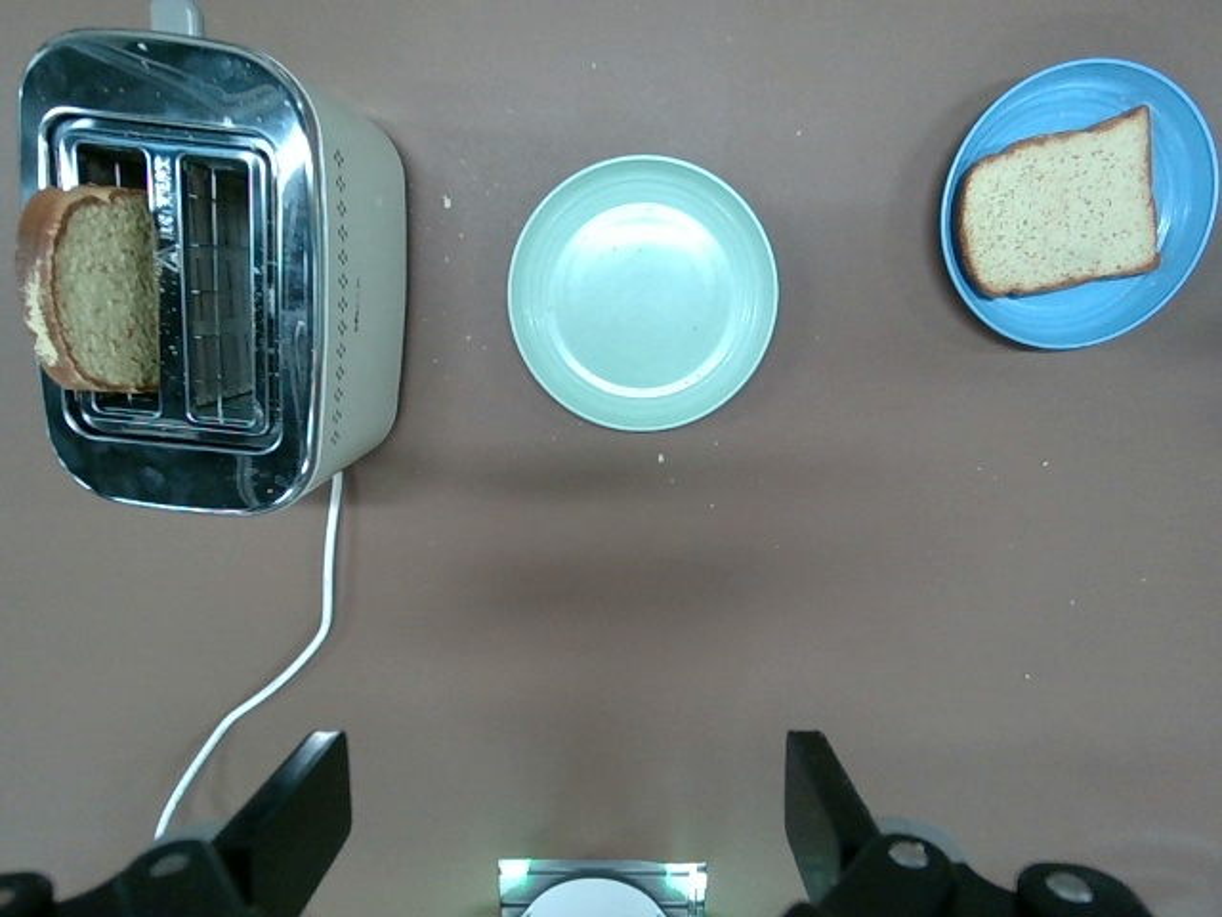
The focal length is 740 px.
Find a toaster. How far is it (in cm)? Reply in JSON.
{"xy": [277, 199], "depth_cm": 37.9}
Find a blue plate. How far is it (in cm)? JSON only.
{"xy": [1072, 96], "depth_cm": 52.8}
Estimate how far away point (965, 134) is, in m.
0.541
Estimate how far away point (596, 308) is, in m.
0.565
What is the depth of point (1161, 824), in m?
0.681
